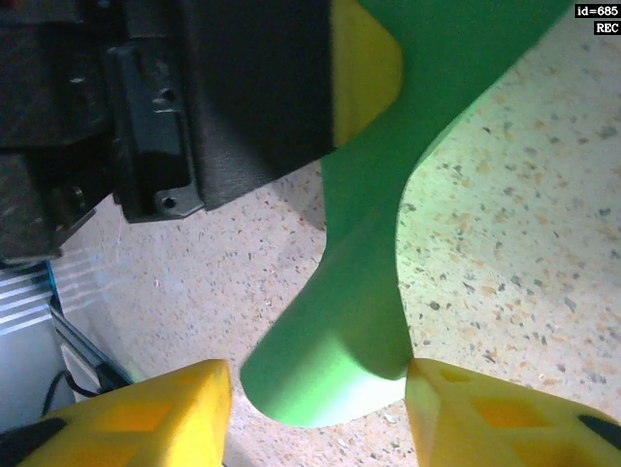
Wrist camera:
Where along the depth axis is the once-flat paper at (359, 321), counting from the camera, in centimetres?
roughly 10.9 cm
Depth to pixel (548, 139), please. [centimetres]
roughly 10.1 cm
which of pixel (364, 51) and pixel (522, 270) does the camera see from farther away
pixel (522, 270)
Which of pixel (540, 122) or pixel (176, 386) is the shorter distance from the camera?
pixel (176, 386)
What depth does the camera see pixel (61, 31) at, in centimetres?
roughly 6.9 cm
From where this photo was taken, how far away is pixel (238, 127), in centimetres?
roughly 8.8 cm
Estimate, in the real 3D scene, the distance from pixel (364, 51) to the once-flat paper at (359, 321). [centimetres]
roughly 7.2 cm
